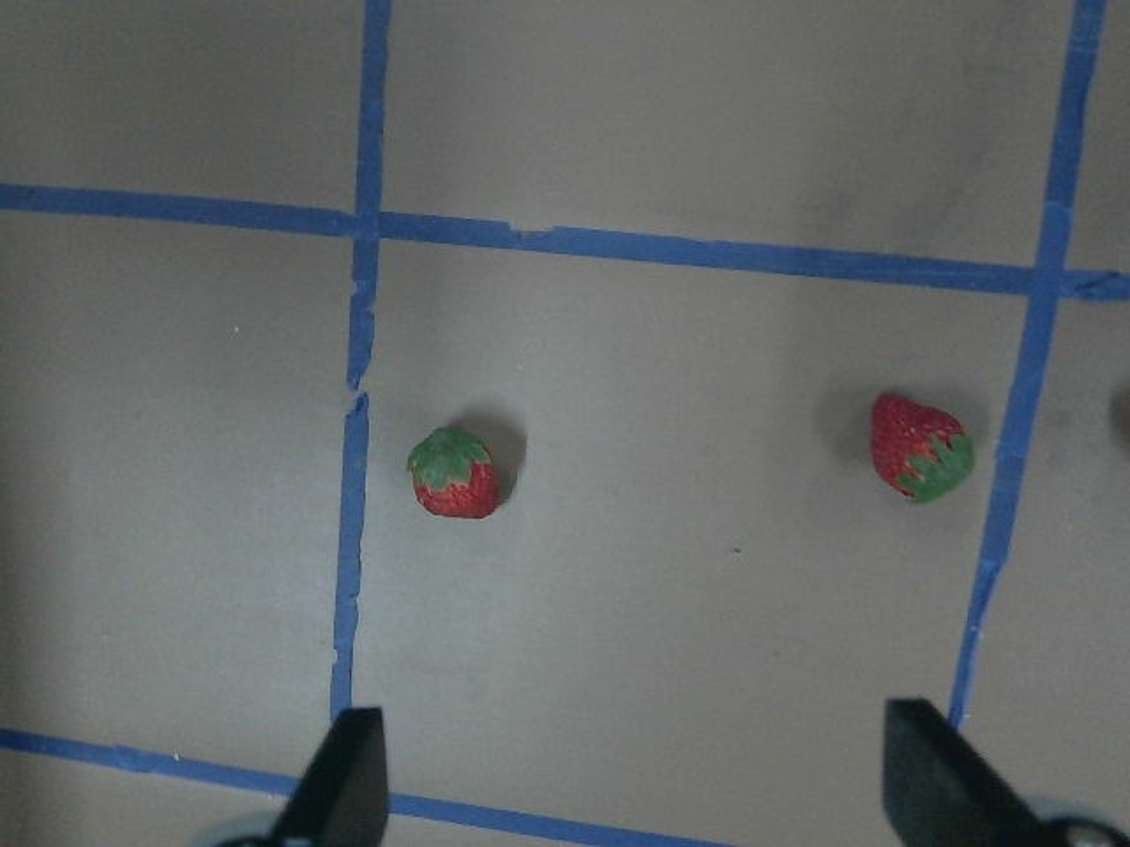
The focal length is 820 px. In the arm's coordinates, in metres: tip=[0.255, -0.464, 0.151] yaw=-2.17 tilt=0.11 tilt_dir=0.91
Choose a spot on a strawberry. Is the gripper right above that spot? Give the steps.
Strawberry: pixel (920, 445)
Going straight down, the gripper lands at: (646, 535)
Offset right in the picture ≈ 0.092 m
Offset up in the picture ≈ 0.037 m
Picture right, in the arm's axes = (cos(yaw), sin(yaw)) = (cos(-2.17), sin(-2.17)) = (-0.564, -0.826)
Picture up, in the arm's axes = (-sin(yaw), cos(yaw)) = (0.826, -0.564)
Move = offset right * picture right + offset up * picture up = 0.092 * (-0.564, -0.826) + 0.037 * (0.826, -0.564) = (-0.021, -0.097) m
Goal = tip + move = (0.255, -0.464) + (-0.021, -0.097) = (0.234, -0.561) m
Distance to move = sqrt((-0.021)^2 + (-0.097)^2) = 0.099 m
Lined up (within 0.02 m)? 0.099 >= 0.02, so no
